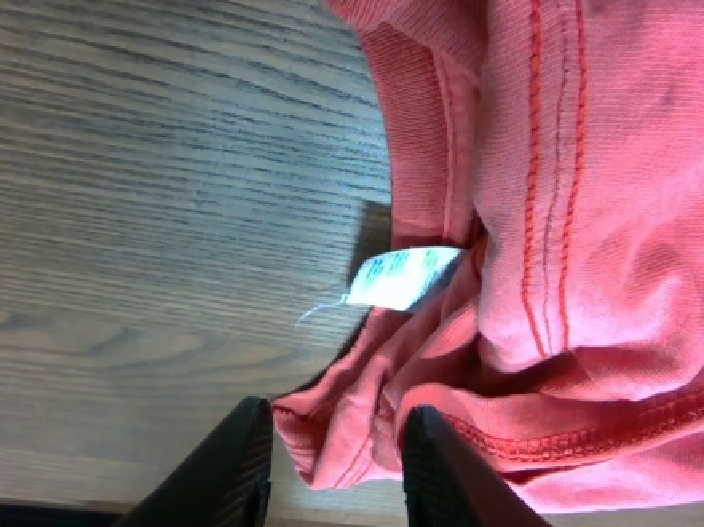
- one word, left or right: which side of the fabric @ (x=615, y=85) is the small white tag on in the picture?
- Left.
- Would the small white tag turn out narrow enough for fingers spreading to 7 cm? (Y/N)
- Y.
- Quick one: is the fabric @ (x=615, y=85) farther from the lens than the small white tag, or closer?
- Closer.
- Which direction in the image, down or up, should the small white tag be moved toward the fabric @ (x=615, y=85)?
- Up.
